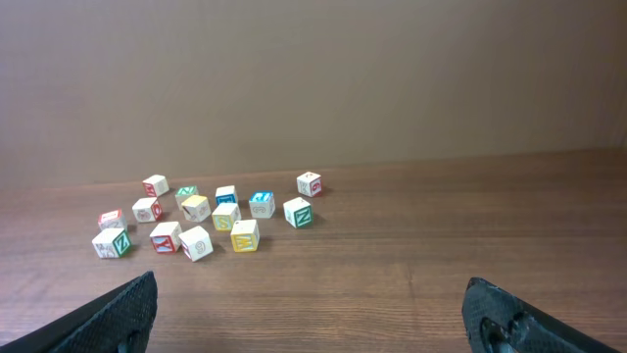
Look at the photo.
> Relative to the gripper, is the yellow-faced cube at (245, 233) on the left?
yep
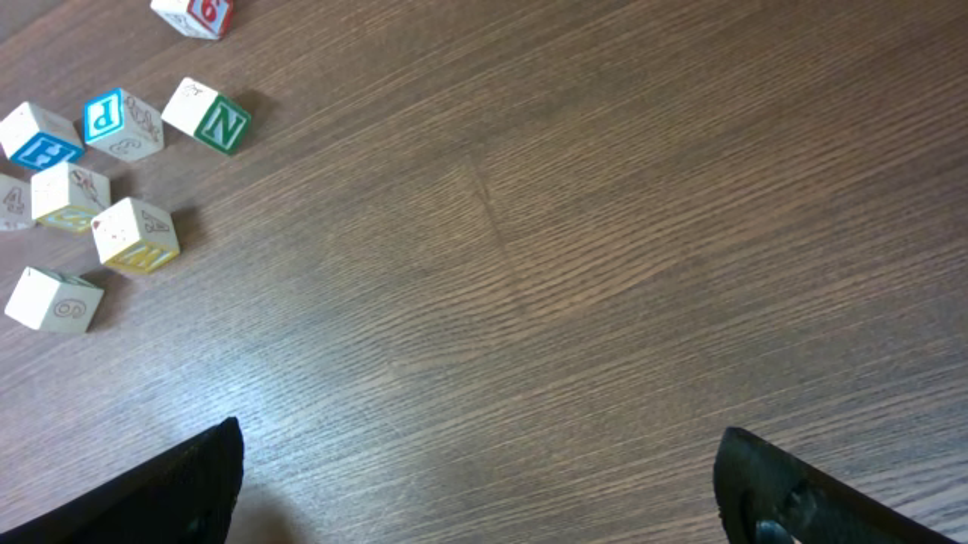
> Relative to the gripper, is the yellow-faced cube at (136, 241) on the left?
yep
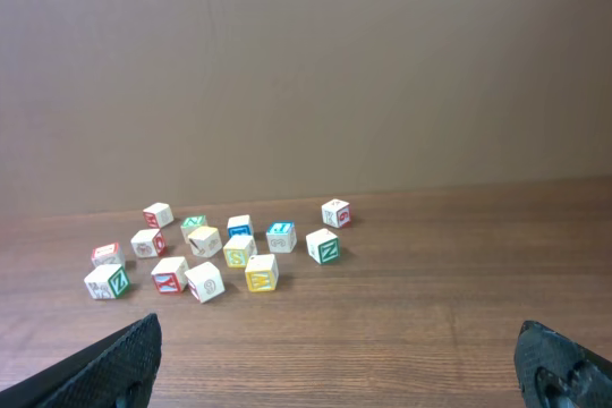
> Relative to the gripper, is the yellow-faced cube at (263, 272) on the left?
yep
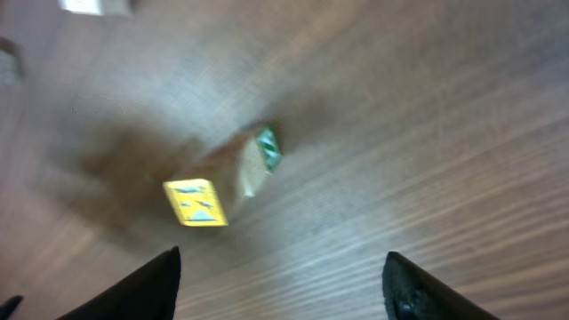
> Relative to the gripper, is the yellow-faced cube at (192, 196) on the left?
yep
